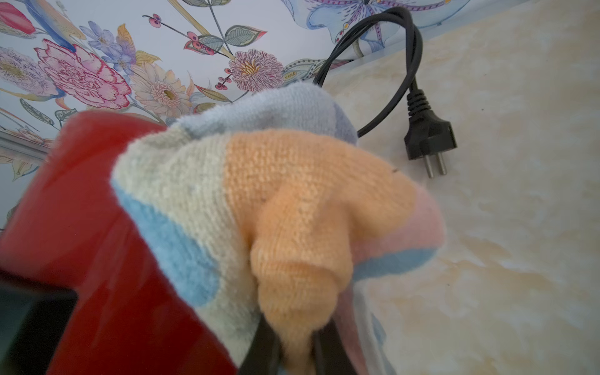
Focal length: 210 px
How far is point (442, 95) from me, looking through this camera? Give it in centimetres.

21.2

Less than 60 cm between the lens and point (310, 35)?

Yes.

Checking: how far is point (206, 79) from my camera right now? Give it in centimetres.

34.8

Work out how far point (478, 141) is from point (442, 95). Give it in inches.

2.3

